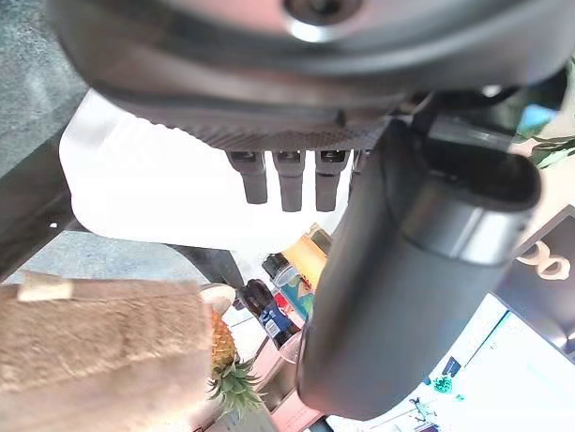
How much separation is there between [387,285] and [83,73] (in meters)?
0.073

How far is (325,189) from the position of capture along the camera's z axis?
6.85 inches

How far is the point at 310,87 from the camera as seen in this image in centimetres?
5.1

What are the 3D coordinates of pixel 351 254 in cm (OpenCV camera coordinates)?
(1.5, 0.9, 6.5)

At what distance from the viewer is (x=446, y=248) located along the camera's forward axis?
0.168 ft

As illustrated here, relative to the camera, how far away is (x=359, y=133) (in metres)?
0.070

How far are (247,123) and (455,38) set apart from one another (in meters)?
0.041

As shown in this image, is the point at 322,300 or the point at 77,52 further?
the point at 322,300

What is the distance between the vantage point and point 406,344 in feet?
0.214

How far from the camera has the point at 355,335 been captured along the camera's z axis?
69mm

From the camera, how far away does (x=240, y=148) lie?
0.297 ft

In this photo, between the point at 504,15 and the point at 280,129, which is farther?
the point at 280,129

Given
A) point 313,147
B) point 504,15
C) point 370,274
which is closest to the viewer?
point 504,15

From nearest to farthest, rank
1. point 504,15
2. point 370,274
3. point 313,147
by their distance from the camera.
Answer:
1. point 504,15
2. point 370,274
3. point 313,147

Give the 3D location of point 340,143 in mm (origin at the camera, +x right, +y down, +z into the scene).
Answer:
(15, -20, 79)

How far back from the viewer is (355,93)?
0.051 meters

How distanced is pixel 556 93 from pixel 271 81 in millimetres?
48

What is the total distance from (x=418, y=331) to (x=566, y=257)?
1550 mm

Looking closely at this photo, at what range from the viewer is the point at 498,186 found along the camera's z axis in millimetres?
49

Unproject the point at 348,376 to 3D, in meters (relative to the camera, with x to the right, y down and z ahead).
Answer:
(0.017, 0.044, 0.076)

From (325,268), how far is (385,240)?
0.088 ft

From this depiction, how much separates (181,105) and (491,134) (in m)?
0.060

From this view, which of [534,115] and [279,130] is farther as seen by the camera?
[279,130]
